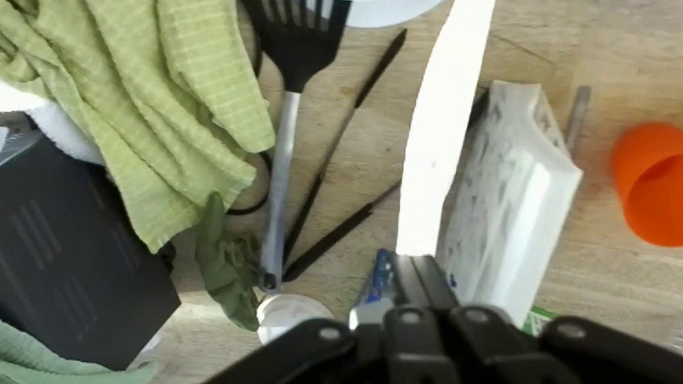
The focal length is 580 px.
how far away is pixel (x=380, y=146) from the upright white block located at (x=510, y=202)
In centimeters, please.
19 cm.
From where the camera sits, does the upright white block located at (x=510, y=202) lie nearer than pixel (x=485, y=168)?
Yes.
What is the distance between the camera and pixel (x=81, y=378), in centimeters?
44 cm.
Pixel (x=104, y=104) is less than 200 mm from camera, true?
No.
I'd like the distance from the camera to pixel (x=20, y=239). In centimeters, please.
42 cm.
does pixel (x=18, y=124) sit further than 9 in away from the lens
Yes.
